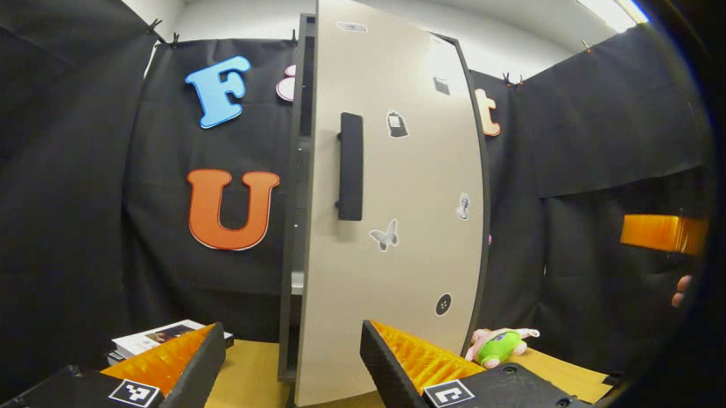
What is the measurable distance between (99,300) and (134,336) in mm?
307

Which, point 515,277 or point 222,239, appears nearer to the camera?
point 222,239

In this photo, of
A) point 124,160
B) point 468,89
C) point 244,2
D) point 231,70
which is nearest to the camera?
point 468,89

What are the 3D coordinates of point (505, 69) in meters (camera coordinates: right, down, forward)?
(0.905, -0.873, 1.337)

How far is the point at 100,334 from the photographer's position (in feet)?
1.546

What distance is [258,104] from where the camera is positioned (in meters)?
0.883

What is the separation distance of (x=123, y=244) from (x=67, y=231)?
0.740ft

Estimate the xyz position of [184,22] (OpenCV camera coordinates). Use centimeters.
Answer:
(-106.8, -138.3, 117.9)

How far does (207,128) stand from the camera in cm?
81.8

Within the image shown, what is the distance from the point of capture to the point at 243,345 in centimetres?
68.9

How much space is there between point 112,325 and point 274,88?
1.104 meters

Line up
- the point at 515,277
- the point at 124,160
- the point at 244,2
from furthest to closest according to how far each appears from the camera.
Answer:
the point at 244,2 → the point at 515,277 → the point at 124,160

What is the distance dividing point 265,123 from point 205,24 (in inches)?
46.83

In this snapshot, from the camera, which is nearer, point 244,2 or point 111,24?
point 111,24

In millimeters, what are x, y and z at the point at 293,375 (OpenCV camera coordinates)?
(-101, 341, 395)

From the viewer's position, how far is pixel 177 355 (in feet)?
0.289

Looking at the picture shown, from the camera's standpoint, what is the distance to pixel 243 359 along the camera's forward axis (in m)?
0.604

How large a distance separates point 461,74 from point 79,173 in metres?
1.023

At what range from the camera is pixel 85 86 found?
44.0cm

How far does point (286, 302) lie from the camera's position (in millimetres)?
405

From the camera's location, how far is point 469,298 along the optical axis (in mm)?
472

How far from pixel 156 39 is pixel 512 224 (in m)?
1.735

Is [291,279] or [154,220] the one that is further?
[154,220]
